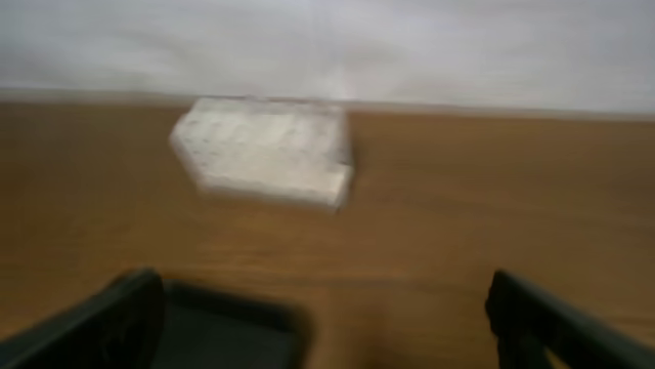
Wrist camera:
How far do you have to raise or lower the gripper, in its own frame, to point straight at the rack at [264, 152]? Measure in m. down 0.059 m
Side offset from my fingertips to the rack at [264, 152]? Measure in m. left 0.069 m
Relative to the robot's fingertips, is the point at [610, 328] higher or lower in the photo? lower
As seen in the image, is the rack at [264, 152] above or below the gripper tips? above
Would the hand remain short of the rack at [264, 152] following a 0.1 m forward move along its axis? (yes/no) yes
